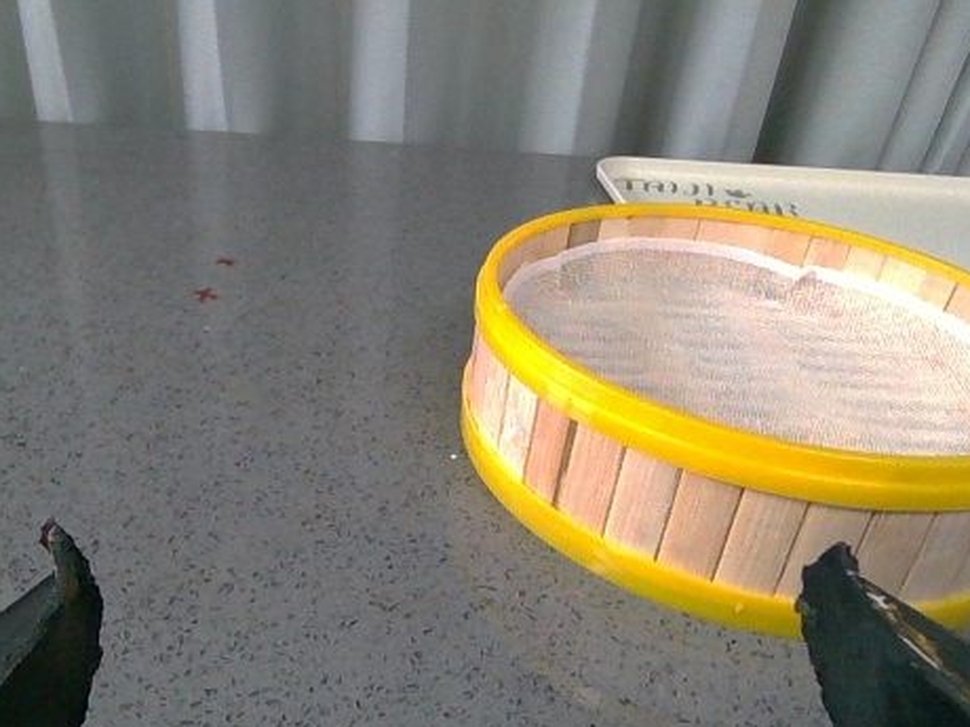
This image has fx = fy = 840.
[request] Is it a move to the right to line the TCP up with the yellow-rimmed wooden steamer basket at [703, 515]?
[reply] yes
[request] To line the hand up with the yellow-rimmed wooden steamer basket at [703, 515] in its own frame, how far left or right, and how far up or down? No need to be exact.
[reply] Right 9 cm, down 9 cm.
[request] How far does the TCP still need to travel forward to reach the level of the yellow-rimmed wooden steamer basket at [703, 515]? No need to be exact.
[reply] Approx. 13 cm.
